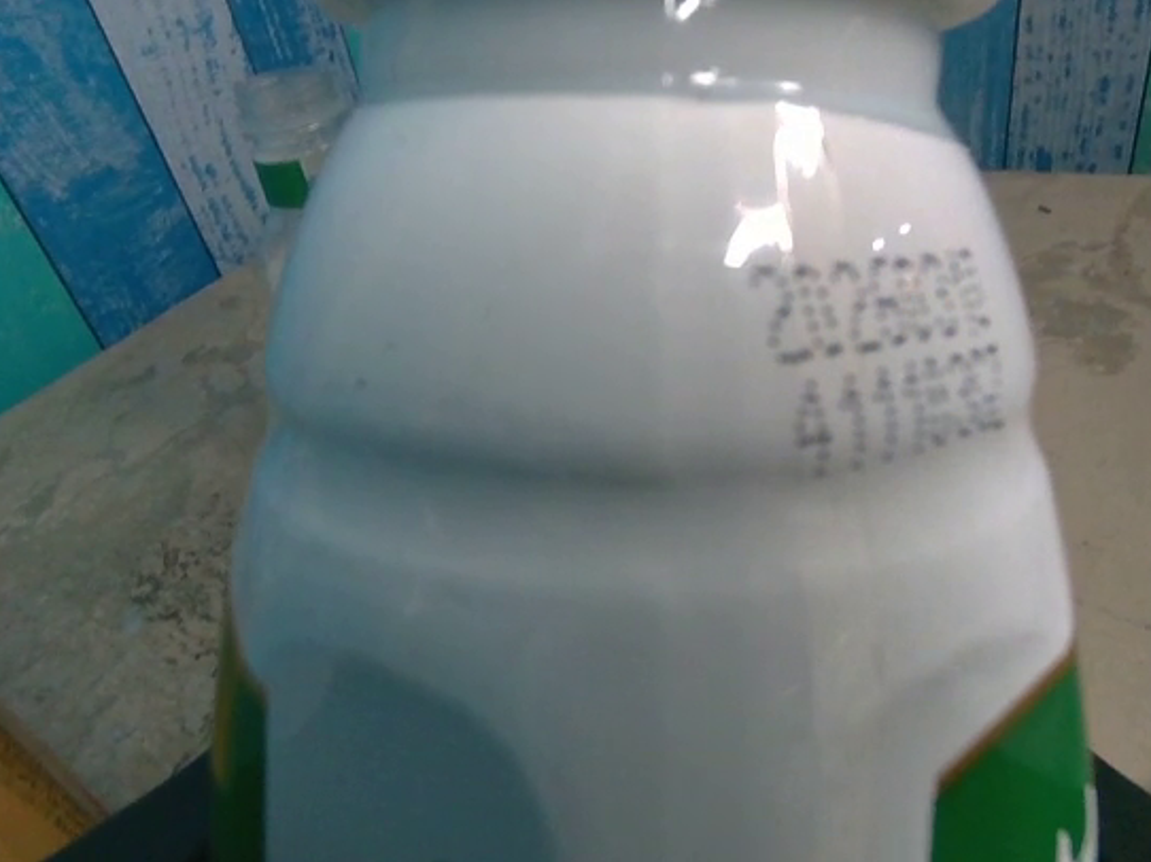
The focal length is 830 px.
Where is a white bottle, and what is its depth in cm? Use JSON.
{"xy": [650, 561], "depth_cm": 5.1}
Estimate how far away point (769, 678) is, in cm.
5.0
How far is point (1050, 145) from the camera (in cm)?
58.0
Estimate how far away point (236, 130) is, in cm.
58.5
